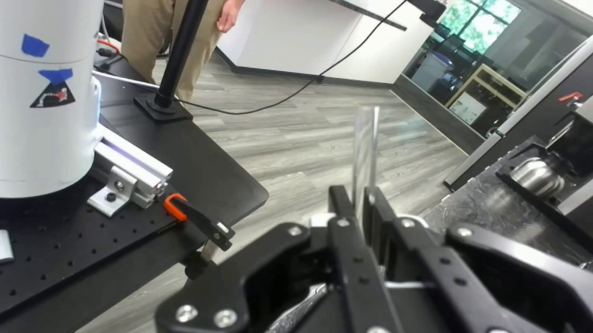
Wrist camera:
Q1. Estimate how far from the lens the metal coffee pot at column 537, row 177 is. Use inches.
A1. That's 49.0 in.

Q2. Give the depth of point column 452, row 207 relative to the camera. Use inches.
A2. Roughly 36.2 in from the viewpoint.

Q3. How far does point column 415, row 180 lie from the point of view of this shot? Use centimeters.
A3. Roughly 306.5 cm from the viewpoint.

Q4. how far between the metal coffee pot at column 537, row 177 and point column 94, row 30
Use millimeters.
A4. 1428 mm or so.

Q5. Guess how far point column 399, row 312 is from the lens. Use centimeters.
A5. Its depth is about 8.5 cm.

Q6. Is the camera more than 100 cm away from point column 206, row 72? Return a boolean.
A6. True

